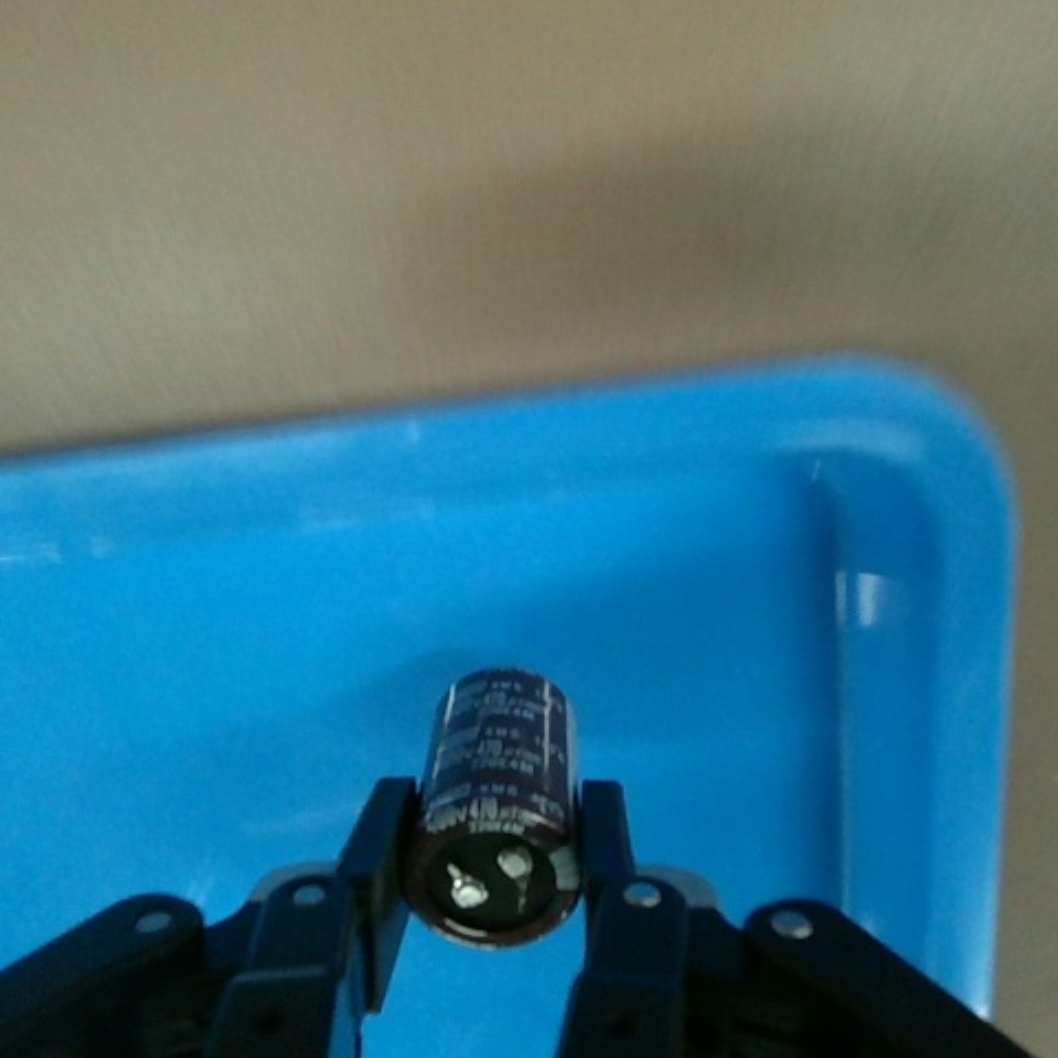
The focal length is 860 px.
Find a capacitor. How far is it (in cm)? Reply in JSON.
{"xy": [490, 860], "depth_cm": 13.9}
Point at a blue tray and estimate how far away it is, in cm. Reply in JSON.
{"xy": [137, 671], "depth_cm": 19.5}
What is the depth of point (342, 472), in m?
0.160
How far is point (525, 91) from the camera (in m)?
0.164
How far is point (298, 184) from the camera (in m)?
0.168
